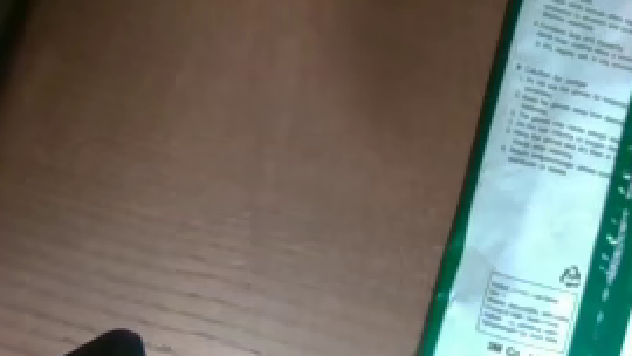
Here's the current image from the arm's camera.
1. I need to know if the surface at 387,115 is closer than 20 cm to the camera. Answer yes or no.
No
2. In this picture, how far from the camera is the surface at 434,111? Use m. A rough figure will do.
~0.30 m
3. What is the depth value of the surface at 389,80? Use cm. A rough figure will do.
~30 cm
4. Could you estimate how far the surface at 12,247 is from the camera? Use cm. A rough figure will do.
~31 cm
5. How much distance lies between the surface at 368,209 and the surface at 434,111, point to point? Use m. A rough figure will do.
~0.05 m
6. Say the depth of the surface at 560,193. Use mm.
~279 mm
